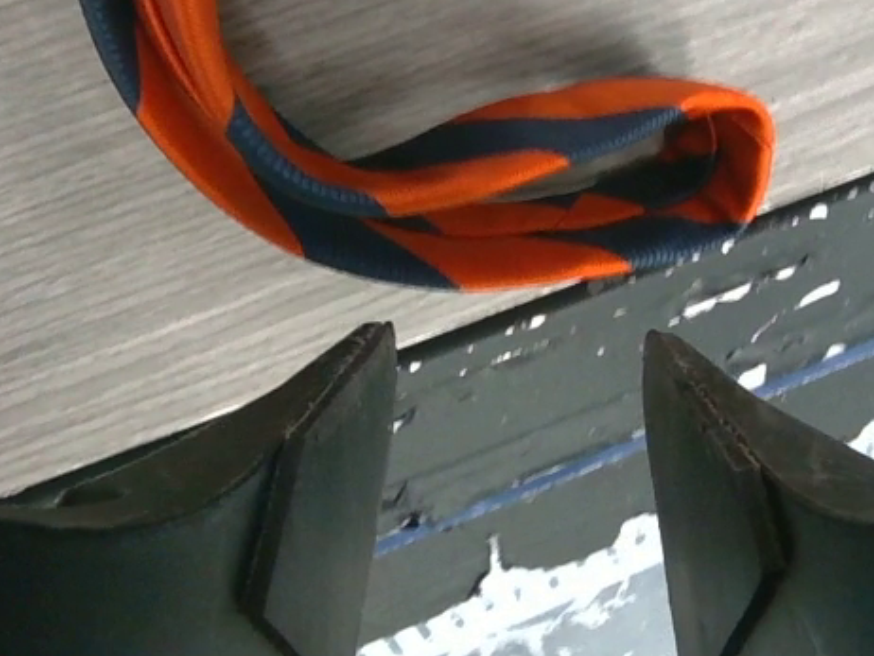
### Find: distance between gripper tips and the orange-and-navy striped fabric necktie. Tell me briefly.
Around 2.4 cm, I'd say.

